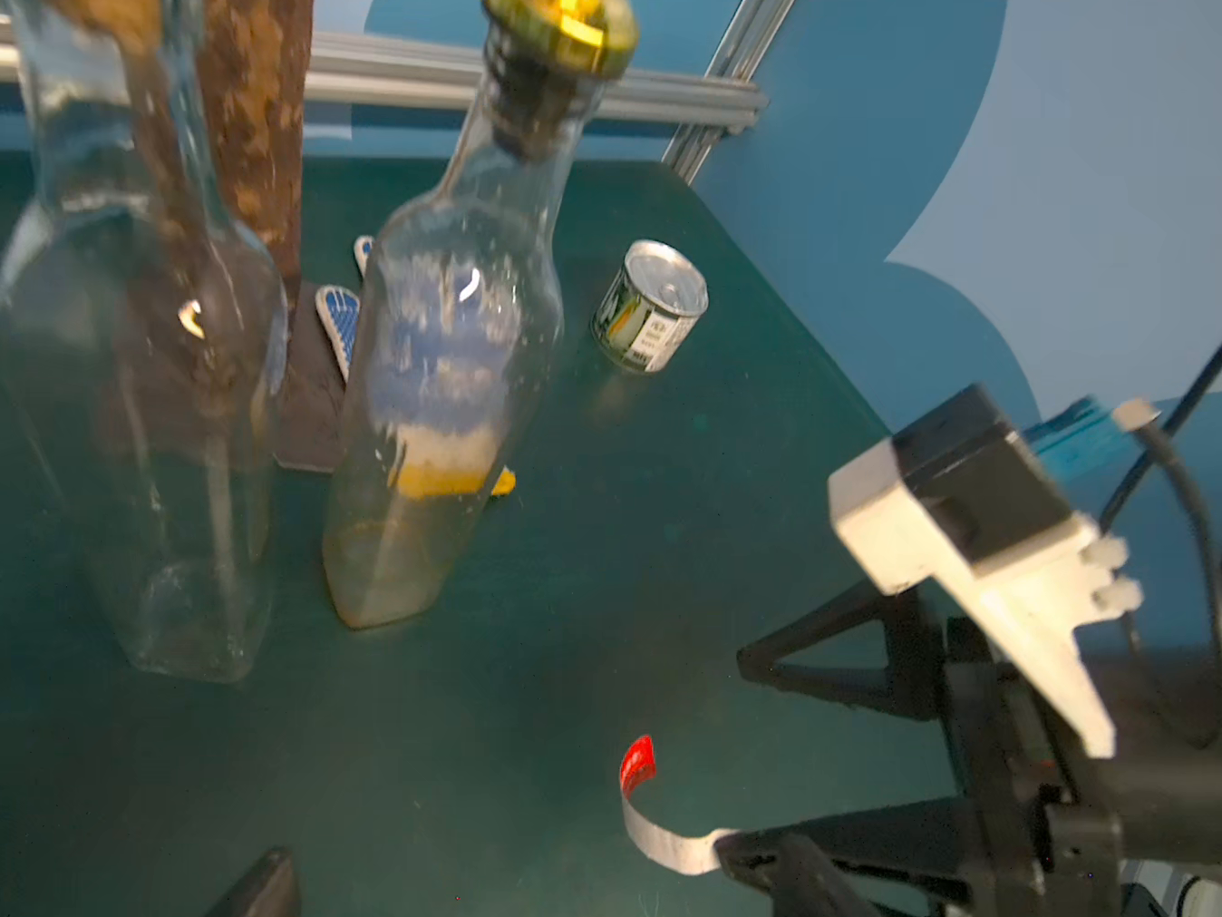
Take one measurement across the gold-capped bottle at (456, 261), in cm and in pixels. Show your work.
Real size ≈ 5.6 cm
Edges: (370, 239), (559, 288)
Size in the image = √((559 - 370)² + (288 - 239)²) = 195 px
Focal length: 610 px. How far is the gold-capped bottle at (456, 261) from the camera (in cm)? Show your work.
Depth = focal length · real size / size in the image = 610 · 5.6 / 195 = 17.5 cm
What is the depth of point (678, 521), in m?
0.428
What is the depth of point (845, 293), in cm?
62.8
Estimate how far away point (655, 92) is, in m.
0.574
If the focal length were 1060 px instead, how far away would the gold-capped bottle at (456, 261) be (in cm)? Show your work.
Depth = focal length · real size / size in the image = 1060 · 5.6 / 195 = 30.4 cm
